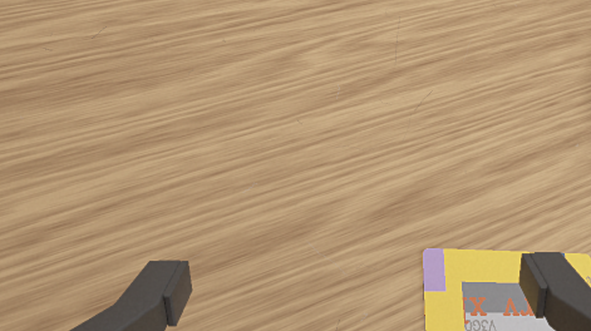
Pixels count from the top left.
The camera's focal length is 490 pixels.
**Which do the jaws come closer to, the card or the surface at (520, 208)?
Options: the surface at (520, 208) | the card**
the card

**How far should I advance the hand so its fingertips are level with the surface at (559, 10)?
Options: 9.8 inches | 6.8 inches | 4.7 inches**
6.8 inches

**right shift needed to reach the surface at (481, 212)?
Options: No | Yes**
Yes

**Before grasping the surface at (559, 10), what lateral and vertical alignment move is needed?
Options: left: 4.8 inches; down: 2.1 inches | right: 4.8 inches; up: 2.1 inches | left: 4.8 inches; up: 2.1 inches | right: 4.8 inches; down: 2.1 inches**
right: 4.8 inches; up: 2.1 inches

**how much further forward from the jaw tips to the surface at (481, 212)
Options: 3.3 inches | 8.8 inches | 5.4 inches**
3.3 inches

